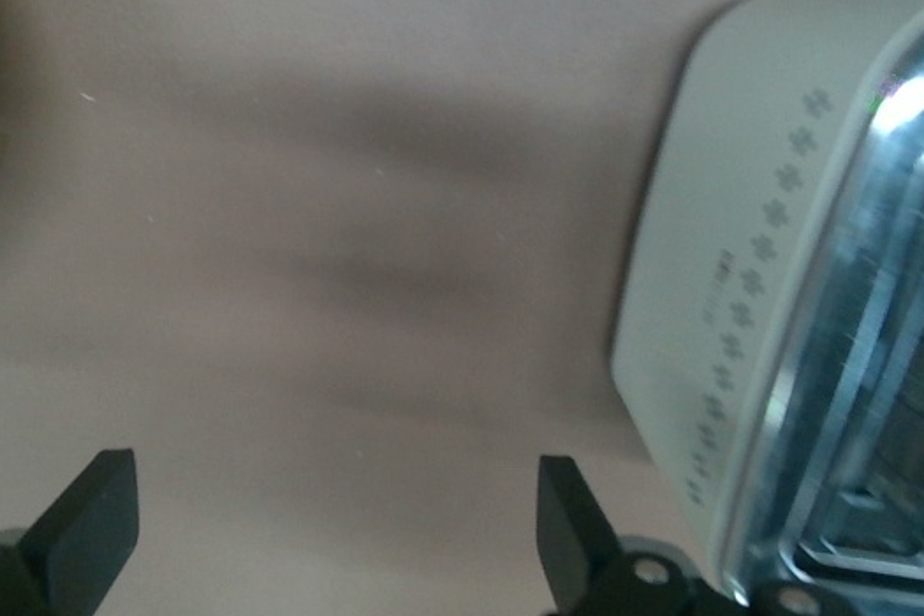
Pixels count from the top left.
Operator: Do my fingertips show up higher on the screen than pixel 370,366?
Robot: no
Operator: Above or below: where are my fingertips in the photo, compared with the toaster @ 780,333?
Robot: below
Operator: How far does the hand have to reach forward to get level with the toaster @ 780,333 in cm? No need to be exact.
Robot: 6
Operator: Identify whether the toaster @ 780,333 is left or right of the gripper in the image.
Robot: right
